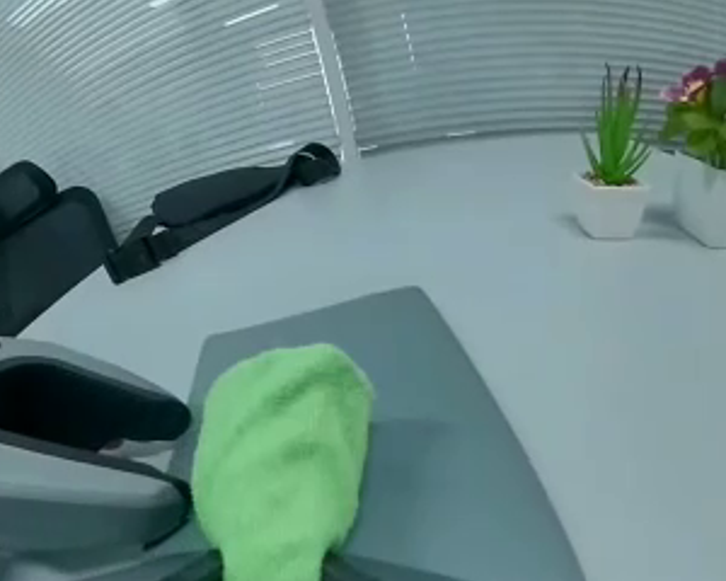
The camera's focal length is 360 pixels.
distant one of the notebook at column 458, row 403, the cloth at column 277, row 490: the notebook
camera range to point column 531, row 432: 144 mm
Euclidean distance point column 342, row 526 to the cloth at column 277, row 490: 24 mm
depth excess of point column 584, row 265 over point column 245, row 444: 169 mm
